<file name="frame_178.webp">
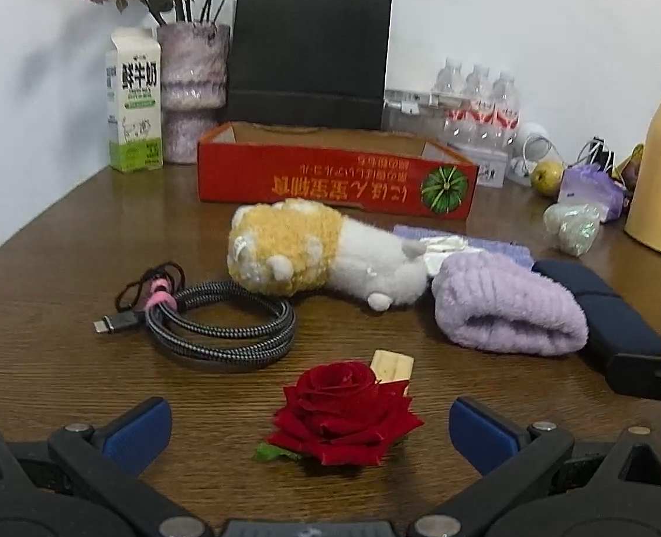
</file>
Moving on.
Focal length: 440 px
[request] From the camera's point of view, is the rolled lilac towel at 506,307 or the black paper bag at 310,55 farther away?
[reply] The black paper bag.
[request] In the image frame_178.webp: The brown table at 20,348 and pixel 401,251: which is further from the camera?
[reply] Pixel 401,251.
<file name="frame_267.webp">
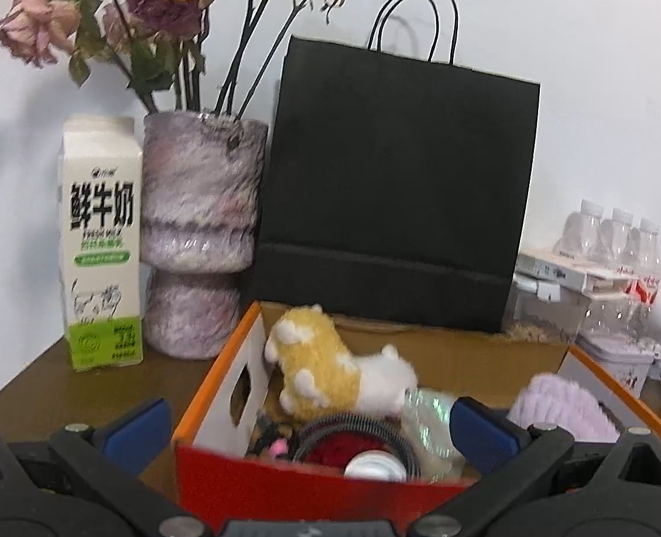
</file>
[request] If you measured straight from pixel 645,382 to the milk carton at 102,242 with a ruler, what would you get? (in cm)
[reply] About 68.8 cm.
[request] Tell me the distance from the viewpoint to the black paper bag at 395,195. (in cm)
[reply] About 39.5 cm.
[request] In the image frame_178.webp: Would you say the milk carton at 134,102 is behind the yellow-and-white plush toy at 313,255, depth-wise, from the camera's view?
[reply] Yep.
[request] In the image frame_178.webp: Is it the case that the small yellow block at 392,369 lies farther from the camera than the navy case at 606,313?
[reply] Nope.
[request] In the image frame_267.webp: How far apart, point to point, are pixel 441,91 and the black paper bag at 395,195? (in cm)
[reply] About 11.0 cm.
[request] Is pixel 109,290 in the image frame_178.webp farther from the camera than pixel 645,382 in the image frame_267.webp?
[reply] Nope.
